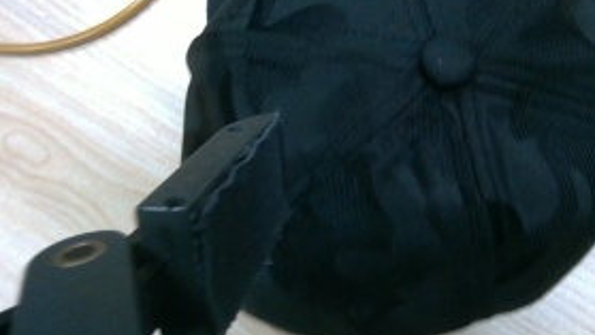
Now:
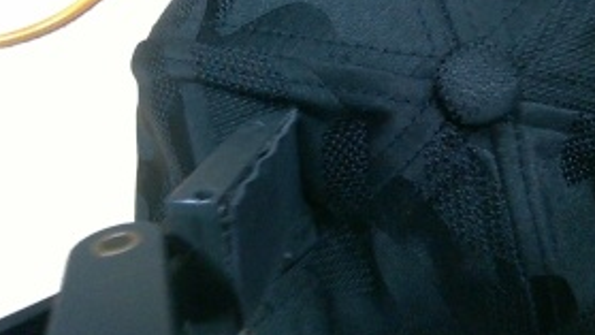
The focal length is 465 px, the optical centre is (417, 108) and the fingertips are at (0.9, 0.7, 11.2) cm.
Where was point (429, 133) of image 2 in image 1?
[414, 92]
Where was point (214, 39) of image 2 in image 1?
[259, 28]
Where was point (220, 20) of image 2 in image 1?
[264, 15]
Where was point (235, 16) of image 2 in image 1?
[276, 12]
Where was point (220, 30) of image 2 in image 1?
[264, 23]
